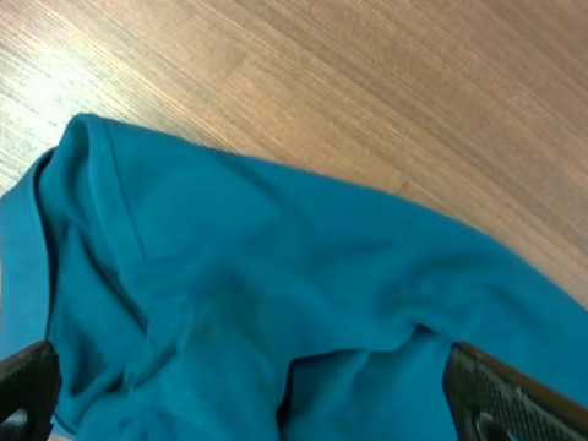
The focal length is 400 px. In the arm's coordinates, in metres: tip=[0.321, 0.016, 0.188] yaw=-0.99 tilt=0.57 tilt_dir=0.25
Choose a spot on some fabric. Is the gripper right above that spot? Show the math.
Fabric: pixel (252, 298)
Going straight down, the gripper lands at: (198, 290)
Error right in the image ≈ 0.040 m
Error up in the image ≈ -0.006 m
Image right, in the arm's axes = (cos(yaw), sin(yaw)) = (cos(-0.99), sin(-0.99)) = (0.549, -0.836)
Image up, in the arm's axes = (-sin(yaw), cos(yaw)) = (0.836, 0.549)
Move = error right * image right + error up * image up = 0.040 * (0.549, -0.836) + (-0.006) * (0.836, 0.549) = (0.017, -0.037) m
Target = tip + move = (0.321, 0.016) + (0.017, -0.037) = (0.338, -0.021) m
Length of the move = sqrt(0.017^2 + (-0.037)^2) = 0.041 m
Lined up (within 0.02 m)? 0.041 >= 0.02, so no
